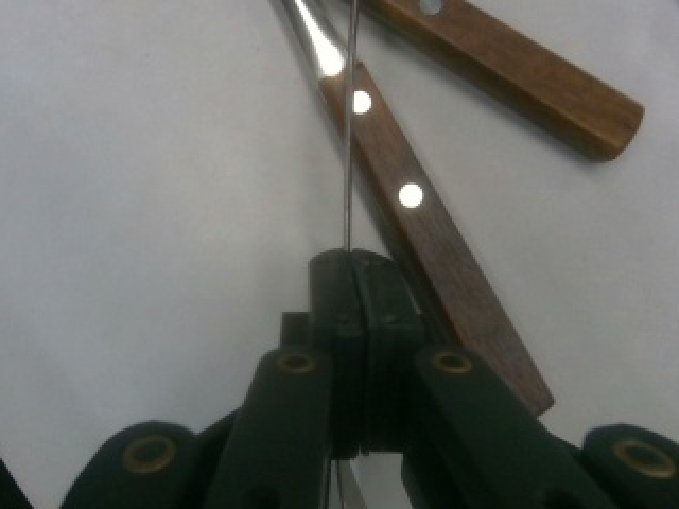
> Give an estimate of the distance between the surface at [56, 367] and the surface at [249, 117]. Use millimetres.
83
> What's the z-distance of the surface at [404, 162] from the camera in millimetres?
116
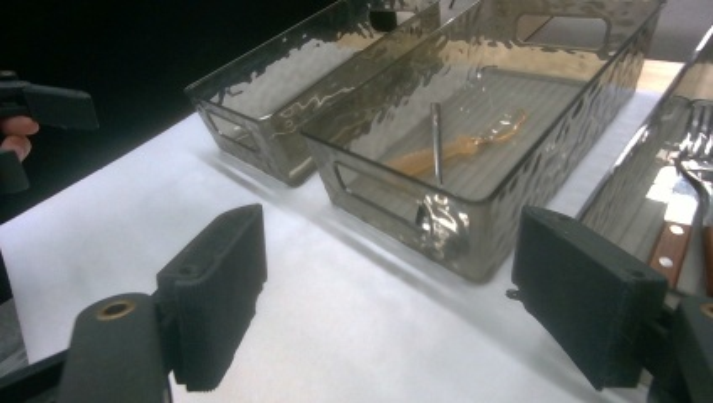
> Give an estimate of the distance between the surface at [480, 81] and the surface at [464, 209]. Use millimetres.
263
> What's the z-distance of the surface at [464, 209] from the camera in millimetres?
182
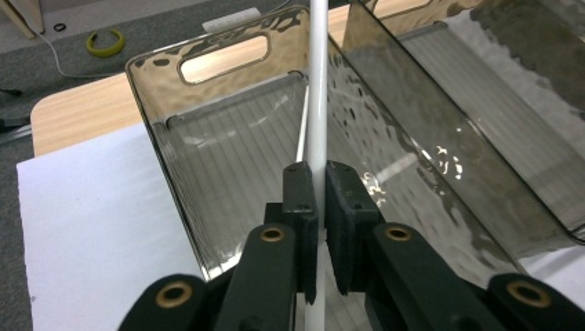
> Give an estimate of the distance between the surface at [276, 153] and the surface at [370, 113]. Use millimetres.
91
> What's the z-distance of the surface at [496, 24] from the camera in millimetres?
313
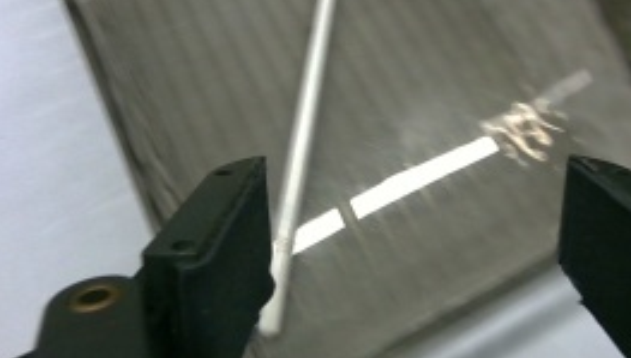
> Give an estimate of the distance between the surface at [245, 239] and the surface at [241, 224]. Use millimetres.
4
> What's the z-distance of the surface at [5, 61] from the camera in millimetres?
237
